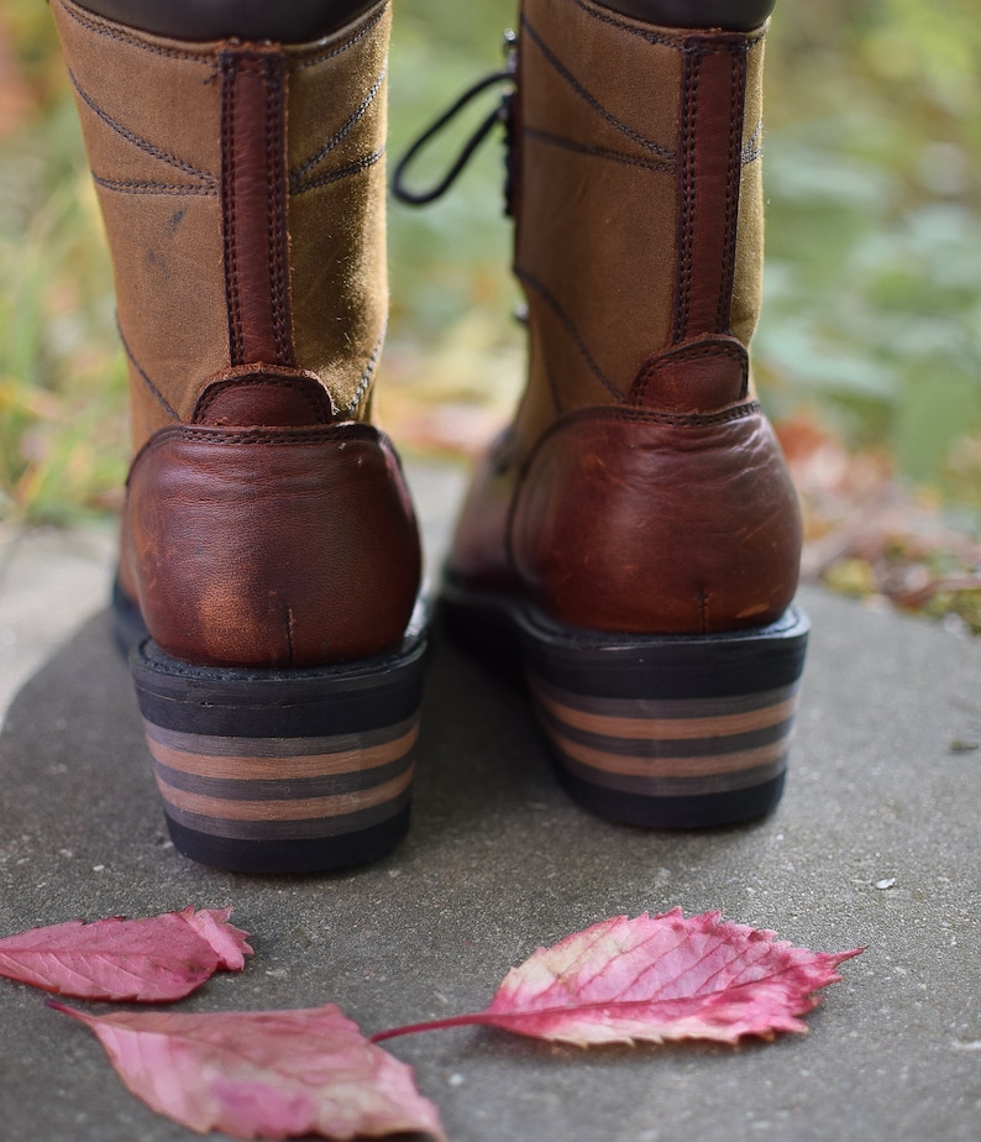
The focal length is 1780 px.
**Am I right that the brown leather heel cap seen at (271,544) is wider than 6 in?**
no

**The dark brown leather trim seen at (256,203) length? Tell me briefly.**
It comes to about 3.1 in.

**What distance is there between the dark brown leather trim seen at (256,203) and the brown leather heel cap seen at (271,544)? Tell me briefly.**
Around 3.4 in, point to point.

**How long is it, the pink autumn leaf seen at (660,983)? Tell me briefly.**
Looks like 4.6 in.

